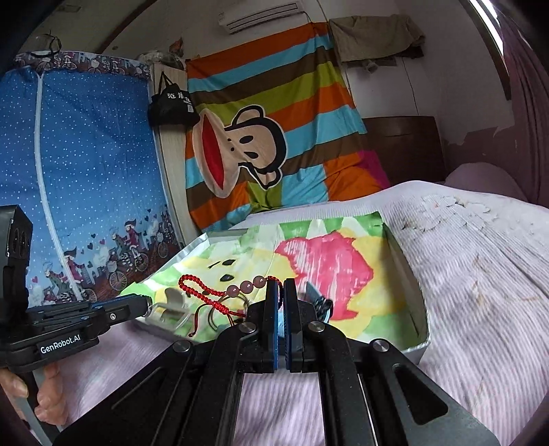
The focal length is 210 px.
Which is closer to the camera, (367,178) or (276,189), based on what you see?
(367,178)

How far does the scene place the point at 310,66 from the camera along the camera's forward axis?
123.0 centimetres

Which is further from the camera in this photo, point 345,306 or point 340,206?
point 340,206

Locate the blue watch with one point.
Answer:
[314, 292]

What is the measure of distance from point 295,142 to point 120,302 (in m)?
1.40

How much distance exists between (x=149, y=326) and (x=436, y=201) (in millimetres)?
485

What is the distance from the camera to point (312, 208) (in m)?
0.47

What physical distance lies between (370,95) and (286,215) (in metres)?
1.45

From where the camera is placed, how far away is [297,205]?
117.5 centimetres

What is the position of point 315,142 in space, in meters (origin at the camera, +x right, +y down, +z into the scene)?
(0.257, -0.578, 1.277)

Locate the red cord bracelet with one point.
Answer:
[219, 307]

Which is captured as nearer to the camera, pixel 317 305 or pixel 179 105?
pixel 317 305

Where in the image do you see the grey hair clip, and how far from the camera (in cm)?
(172, 309), 20.8 cm

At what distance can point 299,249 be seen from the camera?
13.26 inches

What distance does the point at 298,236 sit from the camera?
14.00 inches

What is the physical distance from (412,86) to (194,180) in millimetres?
1811

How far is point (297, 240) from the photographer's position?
34.9 centimetres

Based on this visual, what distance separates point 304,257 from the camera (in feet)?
1.05

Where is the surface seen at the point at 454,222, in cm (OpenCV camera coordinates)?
(28.1, -1.4, 24.3)

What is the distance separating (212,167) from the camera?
1.32 metres
